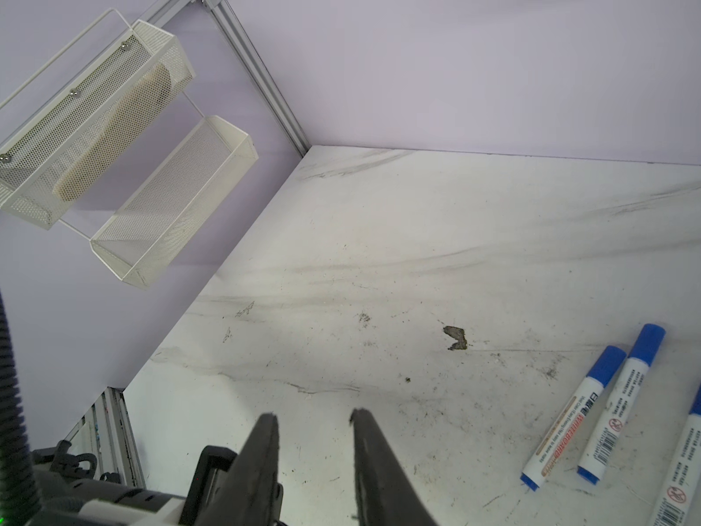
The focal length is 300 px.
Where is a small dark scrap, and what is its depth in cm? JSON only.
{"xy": [450, 329], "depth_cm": 35.5}
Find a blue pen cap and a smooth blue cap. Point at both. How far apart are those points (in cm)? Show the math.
Blue pen cap: at (609, 362), depth ≈ 26.0 cm
Smooth blue cap: at (653, 333), depth ≈ 25.6 cm
Gap in the image plane ≈ 4.2 cm
Depth gap = 26.0 - 25.6 = 0.4 cm
Total distance = √(gap in the image plane² + depth gap²) = √(4.2² + 0.4²) = 4.2 cm
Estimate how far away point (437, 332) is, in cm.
36.1
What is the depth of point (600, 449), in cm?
23.5
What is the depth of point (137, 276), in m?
0.505
